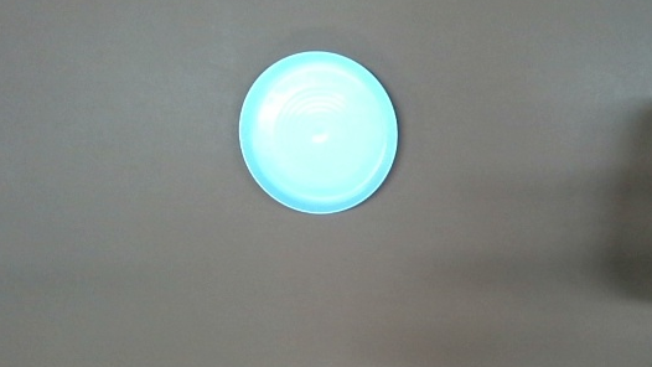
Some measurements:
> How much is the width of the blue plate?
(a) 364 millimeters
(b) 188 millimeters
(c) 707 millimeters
b
